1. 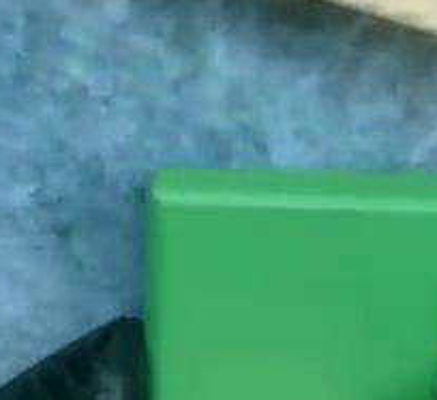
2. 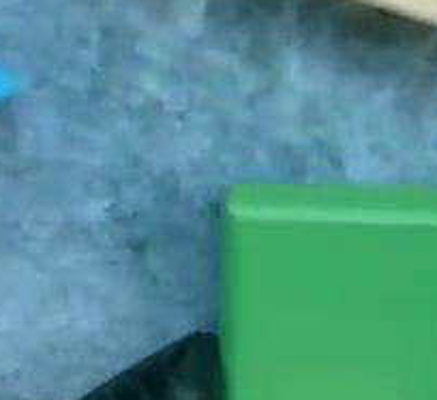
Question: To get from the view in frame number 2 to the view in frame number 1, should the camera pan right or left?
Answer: right

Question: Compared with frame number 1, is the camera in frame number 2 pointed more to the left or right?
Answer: left

